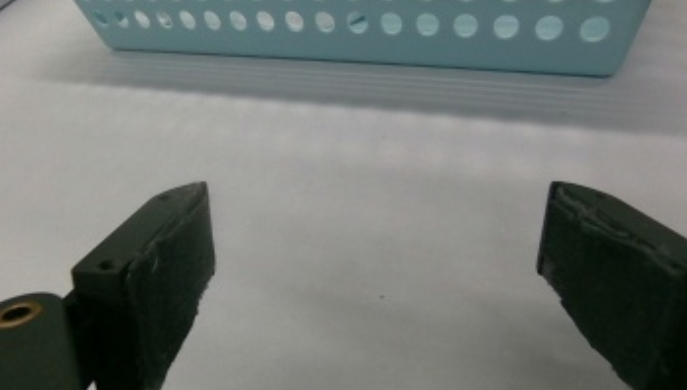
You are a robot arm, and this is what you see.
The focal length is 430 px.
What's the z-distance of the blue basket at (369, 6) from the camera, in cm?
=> 17.1 centimeters
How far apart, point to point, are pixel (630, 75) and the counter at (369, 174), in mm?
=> 110 millimeters
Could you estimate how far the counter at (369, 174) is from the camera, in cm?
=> 15.5 centimeters
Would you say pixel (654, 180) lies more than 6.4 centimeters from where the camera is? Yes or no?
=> yes
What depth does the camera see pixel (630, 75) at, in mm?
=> 165 millimeters
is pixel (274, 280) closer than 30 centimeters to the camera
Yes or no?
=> yes
